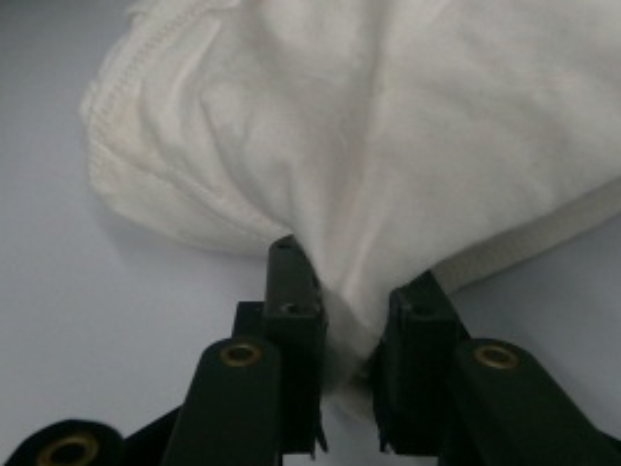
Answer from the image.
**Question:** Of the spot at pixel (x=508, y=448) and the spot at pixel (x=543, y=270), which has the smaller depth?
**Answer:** spot at pixel (x=508, y=448)

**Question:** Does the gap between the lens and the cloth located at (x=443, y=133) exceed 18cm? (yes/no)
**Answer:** No

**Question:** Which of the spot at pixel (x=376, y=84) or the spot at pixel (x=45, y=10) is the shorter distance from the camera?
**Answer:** spot at pixel (x=376, y=84)

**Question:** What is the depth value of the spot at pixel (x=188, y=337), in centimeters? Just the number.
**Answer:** 12.6

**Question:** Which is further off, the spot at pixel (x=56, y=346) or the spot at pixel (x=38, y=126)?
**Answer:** spot at pixel (x=38, y=126)

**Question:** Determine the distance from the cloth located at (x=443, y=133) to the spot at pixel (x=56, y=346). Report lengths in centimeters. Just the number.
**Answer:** 11.1

